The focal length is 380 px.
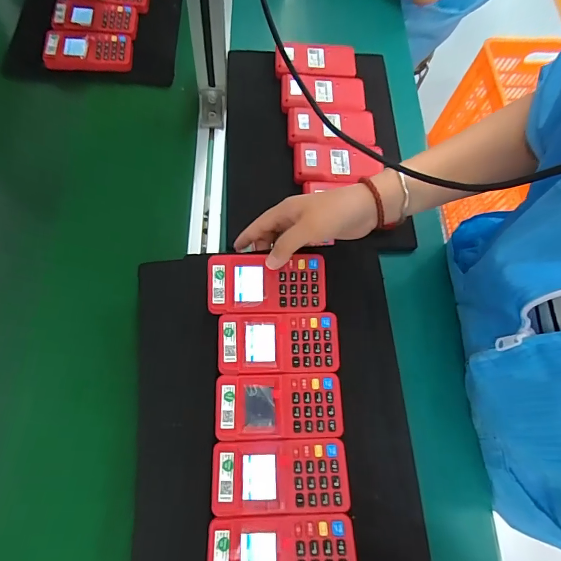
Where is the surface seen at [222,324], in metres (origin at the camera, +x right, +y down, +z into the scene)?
(-0.059, 0.045, 0.385)

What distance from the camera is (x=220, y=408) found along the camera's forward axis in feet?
1.195

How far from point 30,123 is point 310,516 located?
68.9cm

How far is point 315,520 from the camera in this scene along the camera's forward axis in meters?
0.327

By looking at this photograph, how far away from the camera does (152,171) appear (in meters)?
0.697

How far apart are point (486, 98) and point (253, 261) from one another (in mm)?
1183

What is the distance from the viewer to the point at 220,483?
339 mm

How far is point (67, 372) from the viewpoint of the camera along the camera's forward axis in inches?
21.70

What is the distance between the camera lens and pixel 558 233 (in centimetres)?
25.1

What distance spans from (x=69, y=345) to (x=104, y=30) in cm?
48.5

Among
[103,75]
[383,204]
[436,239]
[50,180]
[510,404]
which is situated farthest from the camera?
[50,180]

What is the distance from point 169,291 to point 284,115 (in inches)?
12.57

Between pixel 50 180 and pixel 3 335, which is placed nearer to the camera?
pixel 3 335

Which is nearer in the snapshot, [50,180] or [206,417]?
[206,417]

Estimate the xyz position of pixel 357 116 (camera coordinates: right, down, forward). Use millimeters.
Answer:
(108, -232, 544)

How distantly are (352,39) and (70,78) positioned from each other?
21.59 inches

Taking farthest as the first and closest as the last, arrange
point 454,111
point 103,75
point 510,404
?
point 454,111, point 103,75, point 510,404

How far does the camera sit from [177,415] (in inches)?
14.81

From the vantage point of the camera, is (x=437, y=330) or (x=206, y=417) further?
(x=437, y=330)

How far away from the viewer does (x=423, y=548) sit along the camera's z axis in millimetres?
384

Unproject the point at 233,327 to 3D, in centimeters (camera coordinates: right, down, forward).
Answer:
(-4.8, 4.8, 38.5)

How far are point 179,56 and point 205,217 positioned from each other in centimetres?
23.6

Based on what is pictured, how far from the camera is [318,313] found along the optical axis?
0.395 meters
